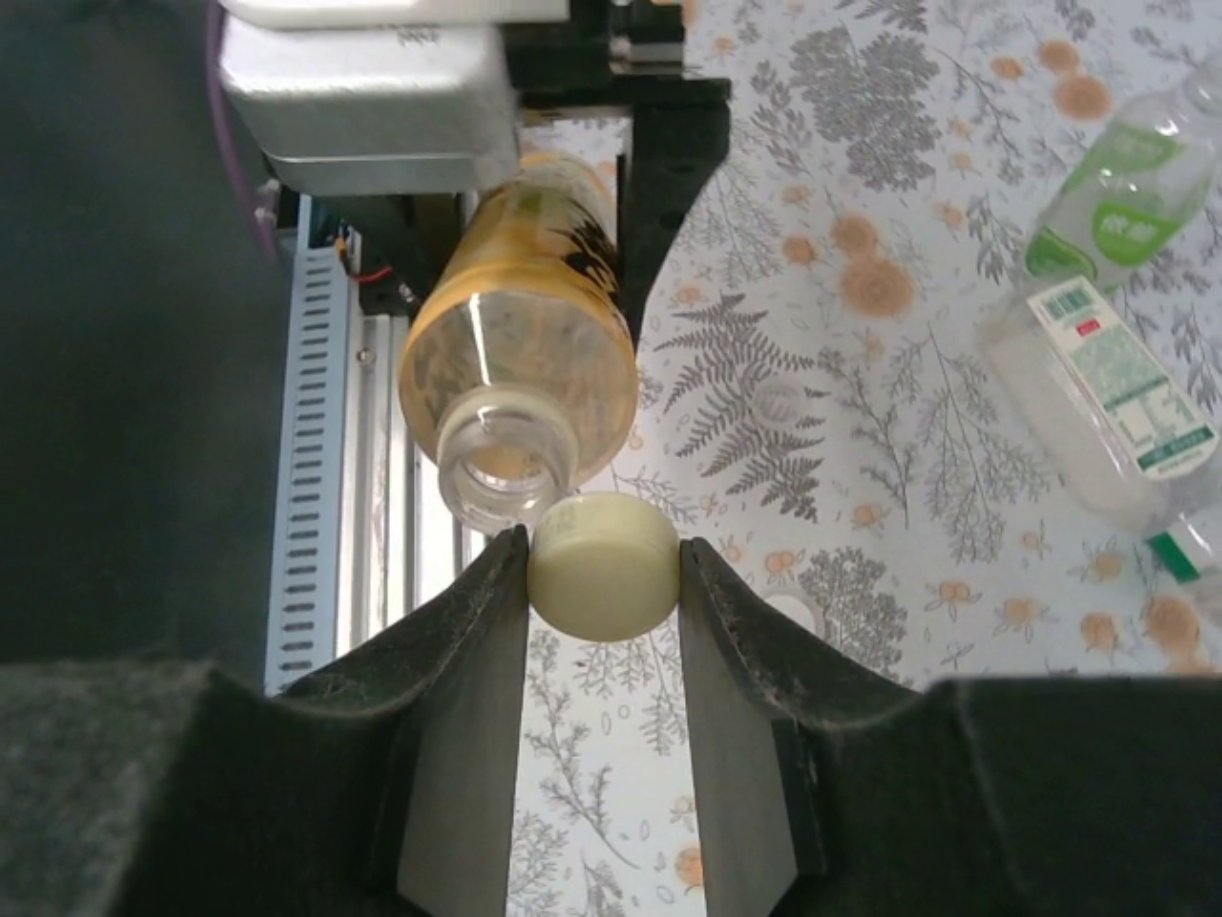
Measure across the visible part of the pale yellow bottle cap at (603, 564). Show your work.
Physical size ≈ 3.0 cm
Endpoints: (603, 493), (603, 640)
Size in pixels = 640 − 493 = 147 px
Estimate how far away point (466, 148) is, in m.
0.118
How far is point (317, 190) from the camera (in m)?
0.126
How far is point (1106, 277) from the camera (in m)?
0.432
